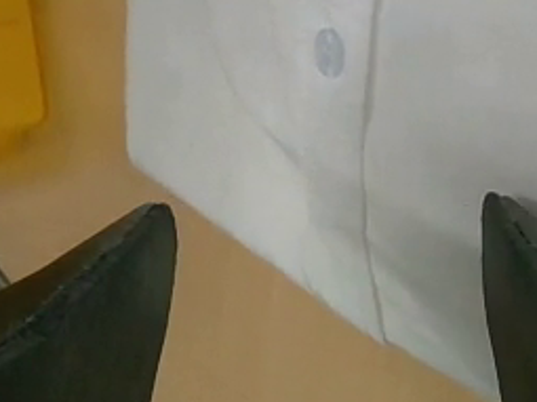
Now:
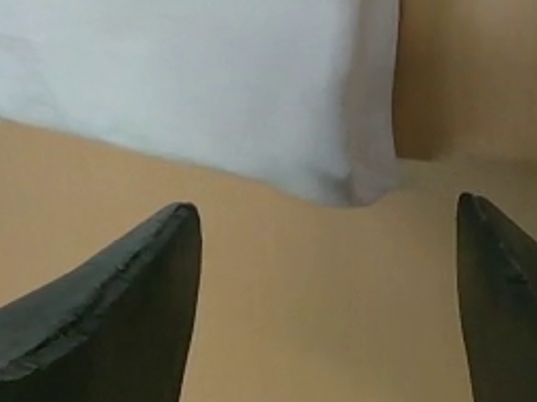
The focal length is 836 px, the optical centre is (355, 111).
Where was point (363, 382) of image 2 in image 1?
out of view
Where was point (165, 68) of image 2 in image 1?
out of view
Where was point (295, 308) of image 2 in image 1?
out of view
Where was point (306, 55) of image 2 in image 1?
out of view
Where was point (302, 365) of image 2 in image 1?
out of view
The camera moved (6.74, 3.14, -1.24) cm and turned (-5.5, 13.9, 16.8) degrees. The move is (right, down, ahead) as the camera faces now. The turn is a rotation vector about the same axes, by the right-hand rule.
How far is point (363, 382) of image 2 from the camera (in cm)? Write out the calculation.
Match in image 1: out of view, so can't triangulate
Estimated depth ≈ 20.5 cm
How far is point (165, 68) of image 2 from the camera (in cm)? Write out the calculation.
Match in image 1: out of view, so can't triangulate
Estimated depth ≈ 18.2 cm
